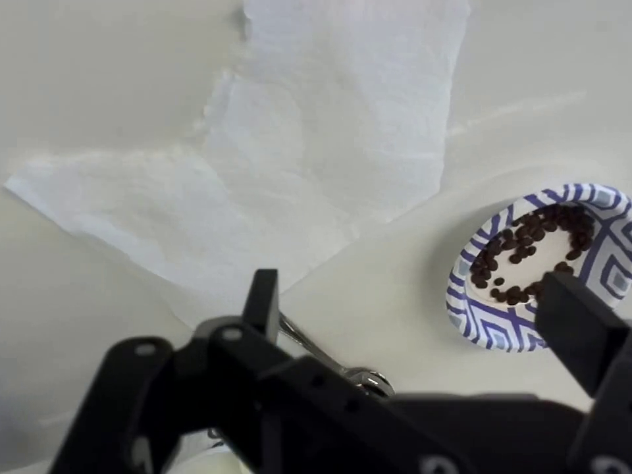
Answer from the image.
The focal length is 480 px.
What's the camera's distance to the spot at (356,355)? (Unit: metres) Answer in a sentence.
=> The spot at (356,355) is at a depth of 0.416 metres.
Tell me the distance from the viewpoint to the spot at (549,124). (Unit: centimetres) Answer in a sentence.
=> The estimated depth of the spot at (549,124) from the camera is 32.3 centimetres.
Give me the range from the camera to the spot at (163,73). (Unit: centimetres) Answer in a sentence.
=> In camera coordinates, the spot at (163,73) has a depth of 27.1 centimetres.
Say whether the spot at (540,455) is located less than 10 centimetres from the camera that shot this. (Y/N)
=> Y.
